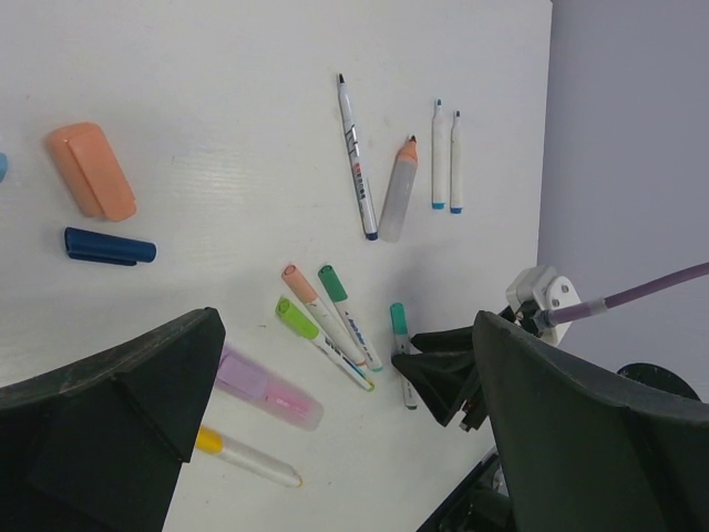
**In a depth image where larger numbers mean farther from the camera, which would have the smaller value, the teal cap at [328, 277] or the blue cap at [90, 246]?**
the blue cap

**If the blue cap at [90, 246] gets picked up only if it is not farther from the camera than the teal cap at [328, 277], does the blue cap at [90, 246] get picked up?**
yes

**In a swap of the blue cap at [90, 246] and the teal cap at [328, 277], is the teal cap at [328, 277]'s trip across the image toward the left or right?**
left

**Horizontally speaking, is the blue cap at [90, 246] between the teal cap at [328, 277] and the left edge of the image?**
yes

